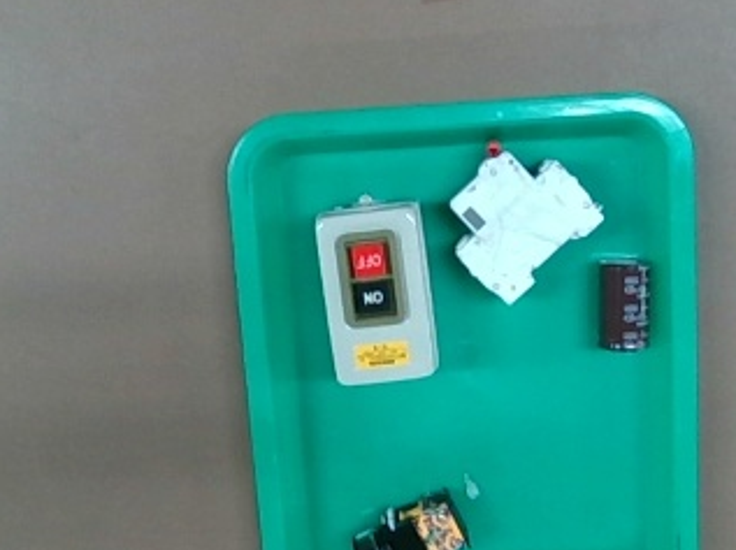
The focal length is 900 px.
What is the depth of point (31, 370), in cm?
56.3
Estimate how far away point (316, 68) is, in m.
0.524
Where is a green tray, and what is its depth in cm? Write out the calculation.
Pixel: (569, 432)
Endpoints: (248, 383), (696, 364)
Apparent size = √((696 − 248)² + (383 − 364)²) = 448 px
Actual size ≈ 26.2 cm
Depth = focal length × actual size / apparent size = 900 × 26.2 / 448 = 52.6 cm
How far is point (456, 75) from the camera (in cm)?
52.2
